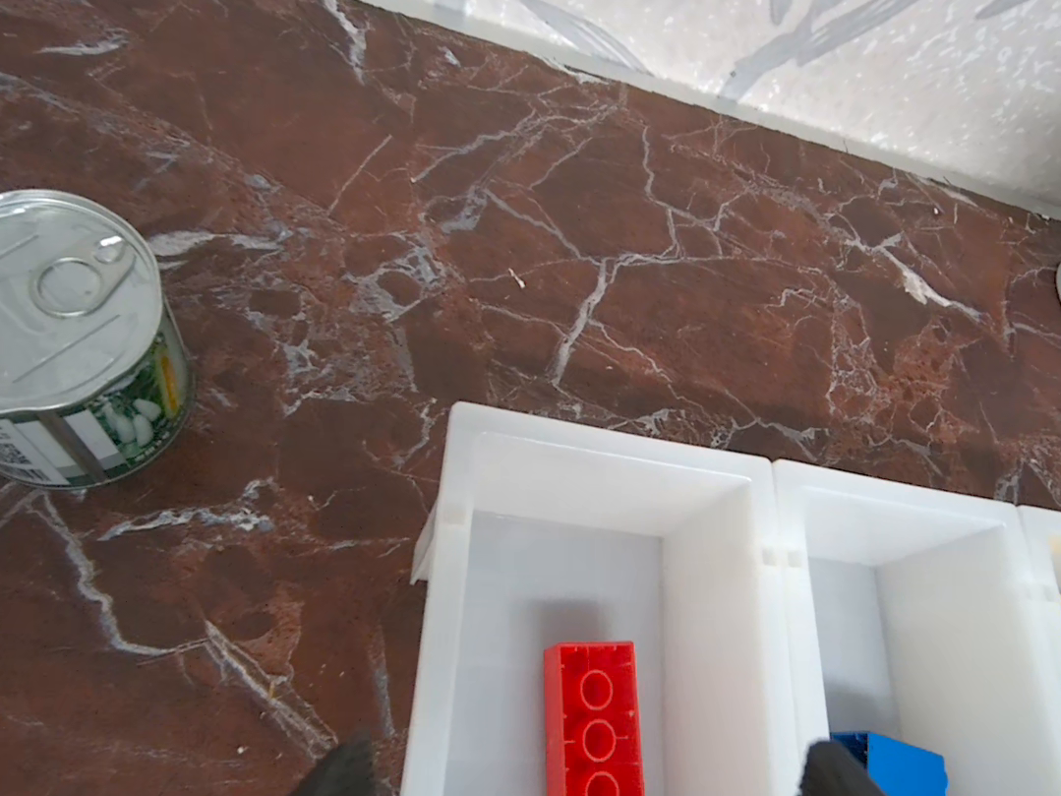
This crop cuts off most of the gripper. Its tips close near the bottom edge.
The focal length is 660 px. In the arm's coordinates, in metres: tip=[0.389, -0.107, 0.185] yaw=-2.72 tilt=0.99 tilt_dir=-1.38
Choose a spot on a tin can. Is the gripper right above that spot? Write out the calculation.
Tin can: at (10, 317)
Going straight down, the gripper lands at: (457, 784)
Gap right in the picture ~ -0.142 m
Gap up in the picture ~ 0.118 m
Picture right, in the arm's axes = (cos(yaw), sin(yaw)) = (cos(-2.72), sin(-2.72)) = (-0.912, -0.409)
Picture up, in the arm's axes = (-sin(yaw), cos(yaw)) = (0.409, -0.912)
Move = gap right * picture right + gap up * picture up = -0.142 * (-0.912, -0.409) + 0.118 * (0.409, -0.912) = (0.178, -0.050) m
New position = tip + move = (0.389, -0.107) + (0.178, -0.050) = (0.567, -0.157) m
Distance to move = sqrt(0.178**2 + (-0.050)**2) = 0.185 m
Lined up (within 0.02 m)? 0.185 >= 0.02, so no
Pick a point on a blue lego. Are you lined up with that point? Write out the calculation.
Blue lego: at (908, 771)
Going straight down, the gripper lands at: (457, 784)
Gap right in the picture ~ 0.190 m
Gap up in the picture ~ 0.003 m
Picture right, in the arm's axes = (cos(yaw), sin(yaw)) = (cos(-2.72), sin(-2.72)) = (-0.912, -0.409)
Picture up, in the arm's axes = (-sin(yaw), cos(yaw)) = (0.409, -0.912)
Move = gap right * picture right + gap up * picture up = 0.190 * (-0.912, -0.409) + 0.003 * (0.409, -0.912) = (-0.172, -0.080) m
New position = tip + move = (0.389, -0.107) + (-0.172, -0.080) = (0.217, -0.187) m
Distance to move = sqrt((-0.172)**2 + (-0.080)**2) = 0.190 m
Lined up (within 0.02 m)? 0.190 >= 0.02, so no
